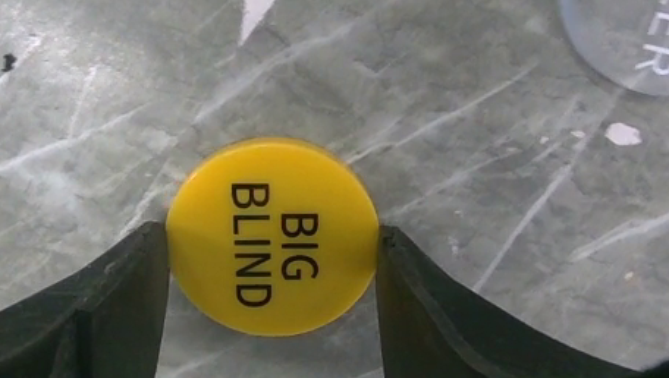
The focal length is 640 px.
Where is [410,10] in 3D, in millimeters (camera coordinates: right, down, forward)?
(16, -38, 136)

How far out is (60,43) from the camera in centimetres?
13.3

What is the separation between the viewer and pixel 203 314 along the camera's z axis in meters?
0.161

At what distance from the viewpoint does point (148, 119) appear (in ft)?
0.461

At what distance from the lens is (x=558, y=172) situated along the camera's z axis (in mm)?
152

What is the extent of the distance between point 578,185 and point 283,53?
3.00 inches

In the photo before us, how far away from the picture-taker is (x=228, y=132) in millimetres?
143

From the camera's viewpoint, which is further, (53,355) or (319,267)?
(319,267)

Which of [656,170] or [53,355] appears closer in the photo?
[53,355]

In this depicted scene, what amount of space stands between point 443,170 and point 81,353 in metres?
0.093

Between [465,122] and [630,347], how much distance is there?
79 millimetres

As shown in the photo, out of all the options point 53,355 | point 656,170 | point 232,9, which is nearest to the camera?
point 53,355

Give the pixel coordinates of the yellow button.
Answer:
(275,235)

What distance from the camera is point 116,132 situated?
5.56 inches

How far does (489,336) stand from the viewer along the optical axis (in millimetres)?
84

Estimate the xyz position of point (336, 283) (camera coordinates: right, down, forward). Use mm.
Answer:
(0, 22, 151)

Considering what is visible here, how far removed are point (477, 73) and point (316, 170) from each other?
42mm

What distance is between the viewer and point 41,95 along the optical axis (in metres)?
0.137
